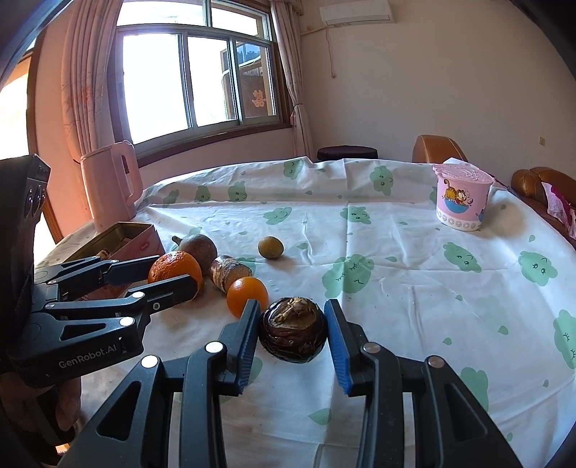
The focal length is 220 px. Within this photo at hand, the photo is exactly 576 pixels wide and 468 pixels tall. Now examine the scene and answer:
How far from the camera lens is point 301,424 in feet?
0.33

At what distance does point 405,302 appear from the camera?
0.17 metres

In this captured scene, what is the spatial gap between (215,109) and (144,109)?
0.64 metres

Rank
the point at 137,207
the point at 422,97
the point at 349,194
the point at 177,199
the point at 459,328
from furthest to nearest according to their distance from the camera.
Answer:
the point at 422,97, the point at 137,207, the point at 177,199, the point at 349,194, the point at 459,328

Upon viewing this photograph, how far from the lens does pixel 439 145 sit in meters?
0.99

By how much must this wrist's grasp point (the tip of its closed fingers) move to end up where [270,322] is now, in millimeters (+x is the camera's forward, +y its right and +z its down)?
(-23, -11, 1)

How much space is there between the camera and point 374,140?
2.06m

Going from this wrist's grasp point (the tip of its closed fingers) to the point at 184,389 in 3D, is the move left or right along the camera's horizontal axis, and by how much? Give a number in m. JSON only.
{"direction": "left", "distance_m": 0.035}

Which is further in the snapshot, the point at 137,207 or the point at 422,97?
the point at 422,97

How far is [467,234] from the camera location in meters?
0.25

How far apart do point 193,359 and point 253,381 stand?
8.0 centimetres

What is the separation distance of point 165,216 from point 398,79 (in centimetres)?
242.5

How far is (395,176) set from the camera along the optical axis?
1.172 feet

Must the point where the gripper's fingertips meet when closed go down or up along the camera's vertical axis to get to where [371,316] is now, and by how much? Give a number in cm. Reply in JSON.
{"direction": "down", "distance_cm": 1.9}

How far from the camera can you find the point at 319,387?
0.12m

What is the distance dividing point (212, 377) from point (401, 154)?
250.1 centimetres

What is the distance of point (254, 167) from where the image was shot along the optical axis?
1.468 ft

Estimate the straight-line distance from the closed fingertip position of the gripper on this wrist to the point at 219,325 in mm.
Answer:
83

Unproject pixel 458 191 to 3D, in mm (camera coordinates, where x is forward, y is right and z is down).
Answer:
(235, 234, -79)

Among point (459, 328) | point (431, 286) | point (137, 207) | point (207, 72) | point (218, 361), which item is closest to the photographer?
point (218, 361)

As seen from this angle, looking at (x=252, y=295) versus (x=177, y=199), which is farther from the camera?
(x=177, y=199)

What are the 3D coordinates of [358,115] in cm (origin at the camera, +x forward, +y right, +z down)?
(200.3, 73.0, -143.7)

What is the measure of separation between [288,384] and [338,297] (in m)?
0.09

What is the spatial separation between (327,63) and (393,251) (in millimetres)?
2609

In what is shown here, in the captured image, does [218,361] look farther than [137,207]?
No

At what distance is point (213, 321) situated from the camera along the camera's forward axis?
0.591 ft

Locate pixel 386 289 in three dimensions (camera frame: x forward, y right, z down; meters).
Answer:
(0.187, 0.088, 0.038)
